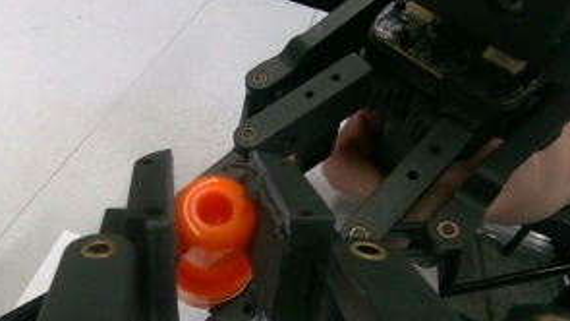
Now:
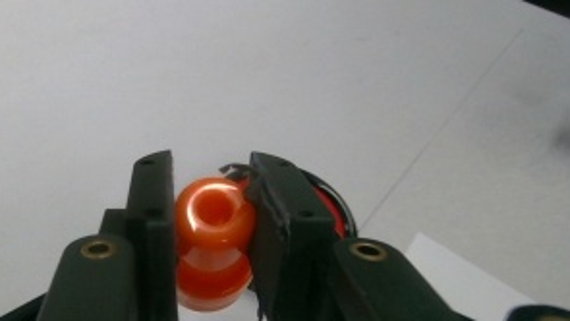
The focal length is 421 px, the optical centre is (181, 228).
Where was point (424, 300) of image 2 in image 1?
on the gripper
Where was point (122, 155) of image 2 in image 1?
out of view
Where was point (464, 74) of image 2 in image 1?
[146, 50]
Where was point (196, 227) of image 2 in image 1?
moved
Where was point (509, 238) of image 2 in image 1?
hidden
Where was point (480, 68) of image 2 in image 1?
[163, 42]
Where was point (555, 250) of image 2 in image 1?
hidden
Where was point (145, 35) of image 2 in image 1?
out of view
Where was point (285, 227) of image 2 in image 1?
on the gripper
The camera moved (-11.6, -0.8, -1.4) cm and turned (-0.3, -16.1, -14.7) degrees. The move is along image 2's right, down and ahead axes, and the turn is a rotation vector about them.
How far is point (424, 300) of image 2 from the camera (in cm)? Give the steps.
Same point in image 1: it moves with the camera, so can't triangulate
Depth by eye ≈ 6.5 cm
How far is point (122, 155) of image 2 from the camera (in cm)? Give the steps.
Same point in image 1: out of view, so can't triangulate
Depth by eye ≈ 21.6 cm
